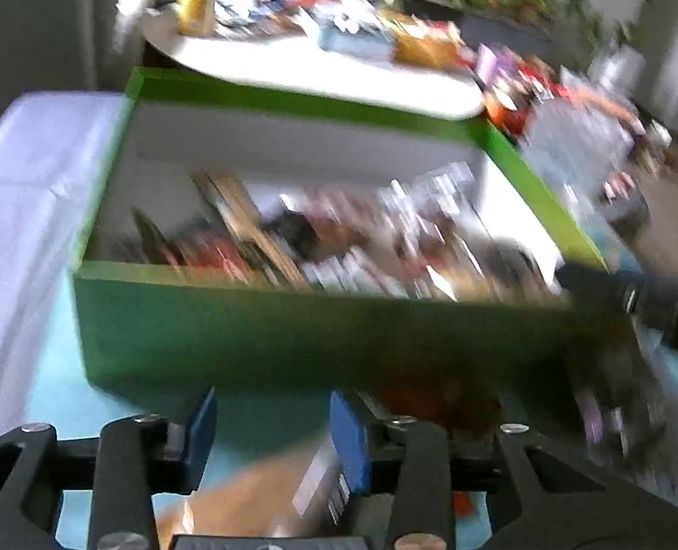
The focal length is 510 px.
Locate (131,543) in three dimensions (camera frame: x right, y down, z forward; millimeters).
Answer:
(-26, 36, 57)

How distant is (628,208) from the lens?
1049 millimetres

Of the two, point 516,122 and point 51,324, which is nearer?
point 51,324

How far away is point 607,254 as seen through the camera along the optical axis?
437 mm

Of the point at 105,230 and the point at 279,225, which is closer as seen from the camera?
the point at 105,230

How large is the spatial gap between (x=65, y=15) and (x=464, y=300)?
21.03 inches

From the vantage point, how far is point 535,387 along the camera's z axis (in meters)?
0.282

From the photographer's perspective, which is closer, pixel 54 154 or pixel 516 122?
pixel 54 154

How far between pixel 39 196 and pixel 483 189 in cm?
33.8

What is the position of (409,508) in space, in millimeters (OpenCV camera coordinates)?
(11, 34, 70)

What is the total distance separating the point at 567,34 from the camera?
9.143 feet

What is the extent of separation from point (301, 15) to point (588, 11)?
259.7 centimetres

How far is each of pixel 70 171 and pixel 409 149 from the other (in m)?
0.260

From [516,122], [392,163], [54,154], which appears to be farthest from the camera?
[516,122]

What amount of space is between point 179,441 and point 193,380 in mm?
128

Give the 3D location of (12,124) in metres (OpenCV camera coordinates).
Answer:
(-0.271, -0.130, 0.352)

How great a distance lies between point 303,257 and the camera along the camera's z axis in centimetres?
29.1

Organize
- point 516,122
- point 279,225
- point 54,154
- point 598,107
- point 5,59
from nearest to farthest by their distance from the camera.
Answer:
point 279,225
point 54,154
point 5,59
point 598,107
point 516,122

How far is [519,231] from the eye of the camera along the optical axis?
1.180ft

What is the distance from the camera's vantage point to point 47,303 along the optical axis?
0.233 m

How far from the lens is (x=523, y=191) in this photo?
358 millimetres

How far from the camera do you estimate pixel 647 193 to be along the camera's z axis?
2.348m

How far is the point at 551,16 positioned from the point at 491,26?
0.495 meters
